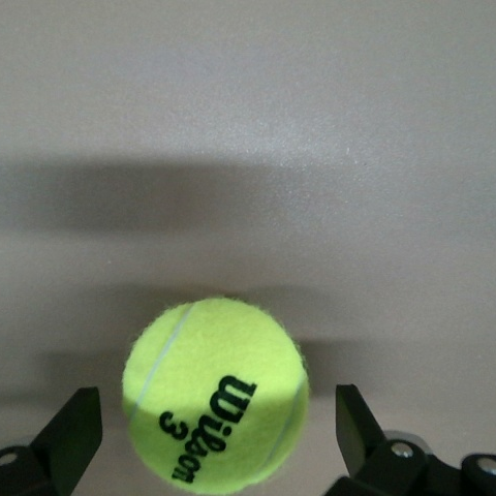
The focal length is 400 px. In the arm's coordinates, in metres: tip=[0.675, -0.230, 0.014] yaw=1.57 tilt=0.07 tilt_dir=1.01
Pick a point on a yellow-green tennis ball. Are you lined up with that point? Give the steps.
Yellow-green tennis ball: pixel (216, 388)
Where the gripper would land: (218, 395)
Offset right in the picture ~ 0.000 m
Offset up in the picture ~ 0.025 m
Picture right, in the arm's axes = (cos(yaw), sin(yaw)) = (cos(1.57), sin(1.57)) = (0.001, 1.000)
Picture up, in the arm's axes = (-sin(yaw), cos(yaw)) = (-1.000, 0.001)
Move = offset right * picture right + offset up * picture up = 0.000 * (0.001, 1.000) + 0.025 * (-1.000, 0.001) = (-0.025, 0.000) m
Goal = tip + move = (0.675, -0.230) + (-0.025, 0.000) = (0.650, -0.230) m
Distance to move = sqrt((-0.025)**2 + 0.000**2) = 0.025 m
Lined up (within 0.02 m)? 0.025 >= 0.02, so no
